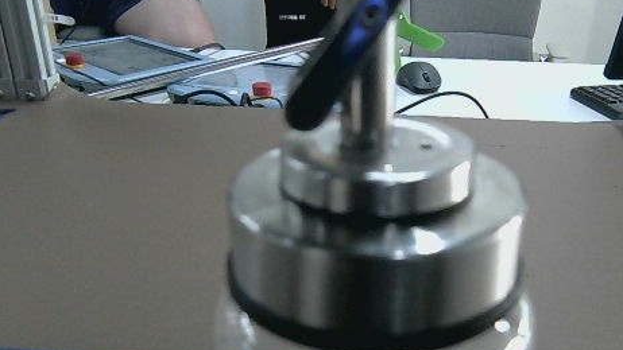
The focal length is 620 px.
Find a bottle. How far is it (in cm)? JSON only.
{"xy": [375, 318], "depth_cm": 9.2}
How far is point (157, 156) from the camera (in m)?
0.537
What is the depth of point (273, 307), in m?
0.096
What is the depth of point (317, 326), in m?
0.094
